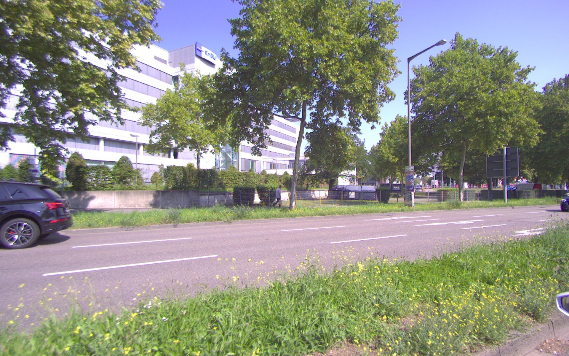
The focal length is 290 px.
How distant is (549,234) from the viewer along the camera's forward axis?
5798 mm

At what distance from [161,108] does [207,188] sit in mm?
14242

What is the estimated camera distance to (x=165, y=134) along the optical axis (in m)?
33.9

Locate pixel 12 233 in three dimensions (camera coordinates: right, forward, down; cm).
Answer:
(-683, 726, 128)

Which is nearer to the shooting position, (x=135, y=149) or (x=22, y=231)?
(x=22, y=231)

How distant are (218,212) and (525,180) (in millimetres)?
58804

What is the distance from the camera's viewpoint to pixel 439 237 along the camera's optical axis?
7.94 m

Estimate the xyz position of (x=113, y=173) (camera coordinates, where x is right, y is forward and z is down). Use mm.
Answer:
(-12115, 20361, -420)

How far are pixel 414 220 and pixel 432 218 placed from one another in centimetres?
119

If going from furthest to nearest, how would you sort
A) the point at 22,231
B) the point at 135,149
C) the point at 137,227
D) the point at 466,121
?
the point at 135,149, the point at 466,121, the point at 137,227, the point at 22,231

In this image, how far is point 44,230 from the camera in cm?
749

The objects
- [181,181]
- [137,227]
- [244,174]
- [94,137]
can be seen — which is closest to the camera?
[137,227]

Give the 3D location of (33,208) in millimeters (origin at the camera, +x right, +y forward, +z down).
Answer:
(-6473, 7445, 701)

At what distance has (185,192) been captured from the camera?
2217 centimetres

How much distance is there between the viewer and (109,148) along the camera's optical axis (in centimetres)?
5082

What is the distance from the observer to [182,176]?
22.9 metres

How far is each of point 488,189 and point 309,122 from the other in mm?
36641

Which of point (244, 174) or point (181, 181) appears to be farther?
point (244, 174)

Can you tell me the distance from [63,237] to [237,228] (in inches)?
197

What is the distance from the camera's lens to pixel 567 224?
5.48 meters

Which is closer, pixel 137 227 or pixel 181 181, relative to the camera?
pixel 137 227

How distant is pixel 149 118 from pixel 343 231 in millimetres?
31414

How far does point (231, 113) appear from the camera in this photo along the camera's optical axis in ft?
60.1
